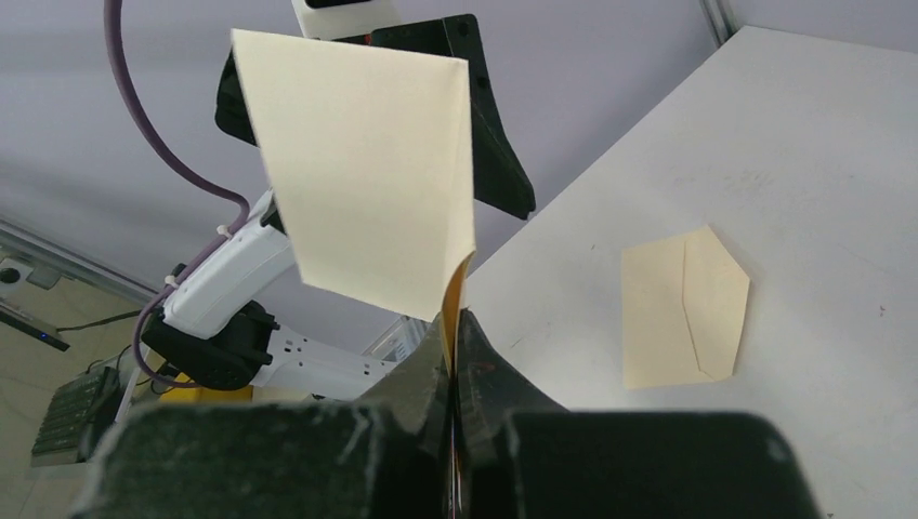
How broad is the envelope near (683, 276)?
Roughly 14.9 cm.
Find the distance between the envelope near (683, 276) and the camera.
Roughly 62.1 cm.
